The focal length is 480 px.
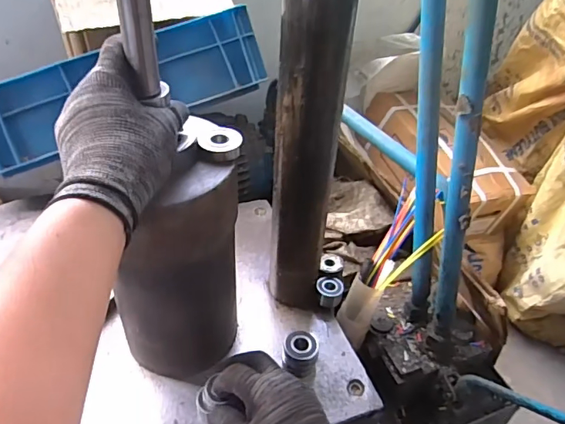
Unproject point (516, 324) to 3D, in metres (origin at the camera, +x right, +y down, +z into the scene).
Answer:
(0.563, 0.272, 1.156)

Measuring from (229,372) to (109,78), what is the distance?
0.932 ft

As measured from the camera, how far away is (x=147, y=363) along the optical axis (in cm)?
53.9

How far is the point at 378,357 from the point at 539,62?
79.6 cm

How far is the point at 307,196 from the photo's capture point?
52.8 centimetres

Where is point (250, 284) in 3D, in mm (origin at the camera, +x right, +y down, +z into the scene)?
(-43, 98, 648)

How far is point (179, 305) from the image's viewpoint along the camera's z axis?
17.69 inches

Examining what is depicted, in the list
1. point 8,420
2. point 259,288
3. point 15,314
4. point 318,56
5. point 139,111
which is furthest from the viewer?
point 259,288

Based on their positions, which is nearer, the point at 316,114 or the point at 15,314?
the point at 15,314

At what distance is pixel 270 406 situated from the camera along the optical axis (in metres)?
0.42

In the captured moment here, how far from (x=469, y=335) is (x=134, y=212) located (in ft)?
1.86

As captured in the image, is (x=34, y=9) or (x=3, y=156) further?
(x=34, y=9)

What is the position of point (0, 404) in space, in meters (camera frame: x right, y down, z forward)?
(-0.120, 0.082, 0.205)

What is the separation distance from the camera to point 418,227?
0.63m

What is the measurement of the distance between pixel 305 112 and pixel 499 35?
115.2cm

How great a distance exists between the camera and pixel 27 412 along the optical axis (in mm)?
210

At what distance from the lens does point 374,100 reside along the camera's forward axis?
1.20 metres

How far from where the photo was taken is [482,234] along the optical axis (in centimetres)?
109.0

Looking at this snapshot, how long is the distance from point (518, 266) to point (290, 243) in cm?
75.2

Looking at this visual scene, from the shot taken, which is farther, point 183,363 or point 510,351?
point 510,351

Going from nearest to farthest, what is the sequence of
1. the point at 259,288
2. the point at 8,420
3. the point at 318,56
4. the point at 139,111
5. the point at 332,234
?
the point at 8,420
the point at 139,111
the point at 318,56
the point at 259,288
the point at 332,234

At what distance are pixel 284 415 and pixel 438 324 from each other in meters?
0.32

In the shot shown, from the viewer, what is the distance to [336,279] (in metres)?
0.63
